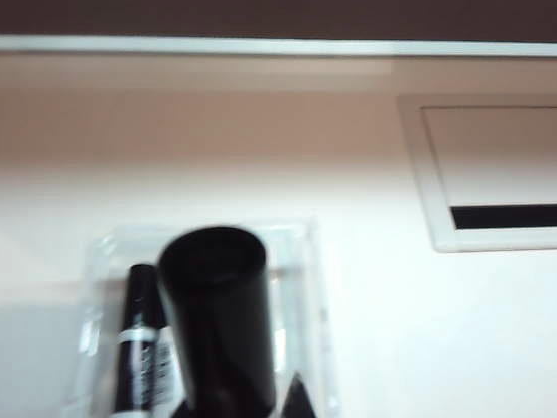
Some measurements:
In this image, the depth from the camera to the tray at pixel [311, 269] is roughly 23.7 centimetres.
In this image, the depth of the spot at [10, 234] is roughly 24.2 centimetres.
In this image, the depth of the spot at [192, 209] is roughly 25.4 centimetres.
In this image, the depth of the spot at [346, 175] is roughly 27.1 centimetres.
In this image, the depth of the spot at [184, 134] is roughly 28.3 centimetres.
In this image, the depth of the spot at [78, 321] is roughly 21.8 centimetres.
